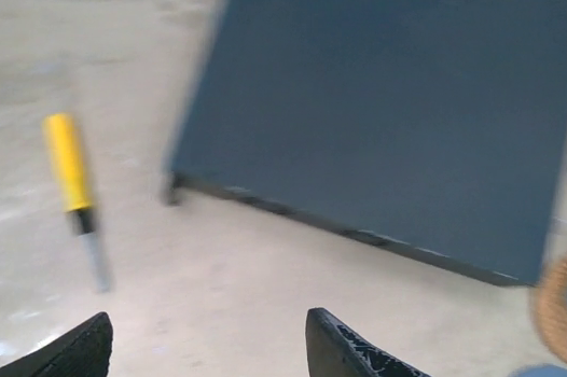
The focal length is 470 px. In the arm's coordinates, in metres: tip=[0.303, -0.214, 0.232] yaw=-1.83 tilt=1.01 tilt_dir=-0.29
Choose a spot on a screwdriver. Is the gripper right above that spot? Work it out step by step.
Screwdriver: pixel (63, 137)
Spot straight below the gripper: (210, 319)
Offset right in the image ≈ -0.116 m
Offset up in the image ≈ 0.139 m
Image right, in the arm's axes = (cos(yaw), sin(yaw)) = (cos(-1.83), sin(-1.83)) = (-0.256, -0.967)
Image up, in the arm's axes = (-sin(yaw), cos(yaw)) = (0.967, -0.256)
Move = offset right × image right + offset up × image up = -0.116 × (-0.256, -0.967) + 0.139 × (0.967, -0.256) = (0.164, 0.077) m
Goal = tip + move = (0.303, -0.214) + (0.164, 0.077) = (0.467, -0.137) m
Distance to move = √(0.164² + 0.077²) = 0.181 m
Lined up (within 0.02 m)? 0.181 ≥ 0.02, so no
